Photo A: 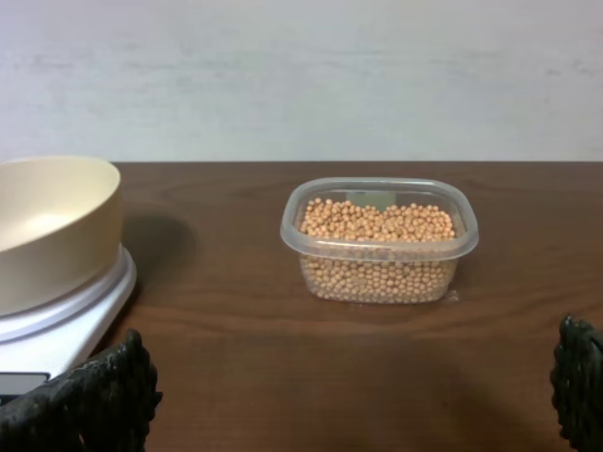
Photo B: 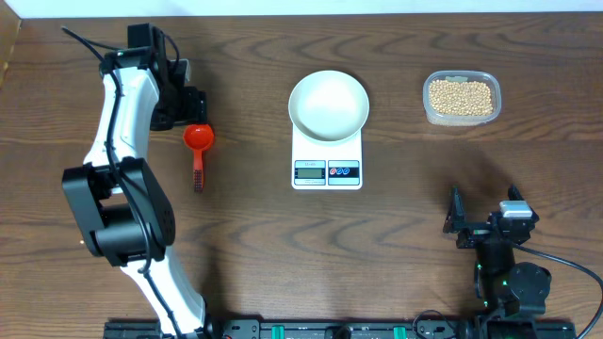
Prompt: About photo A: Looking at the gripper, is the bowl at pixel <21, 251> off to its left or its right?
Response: For alignment with the bowl at pixel <21, 251>, the direction of travel is left.

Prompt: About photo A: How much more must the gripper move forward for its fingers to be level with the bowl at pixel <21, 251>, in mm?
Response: The axial distance from the jaws to the bowl at pixel <21, 251> is 148 mm.

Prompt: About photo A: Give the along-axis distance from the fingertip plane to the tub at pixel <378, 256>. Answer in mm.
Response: Projected onto the approach axis, the distance from the fingertips to the tub at pixel <378, 256> comes to 193 mm.

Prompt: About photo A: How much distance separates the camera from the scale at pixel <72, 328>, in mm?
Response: The scale at pixel <72, 328> appears at a camera distance of 300 mm.

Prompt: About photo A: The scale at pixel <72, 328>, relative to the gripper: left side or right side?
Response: Compared with the jaws, the scale at pixel <72, 328> is off to the left.

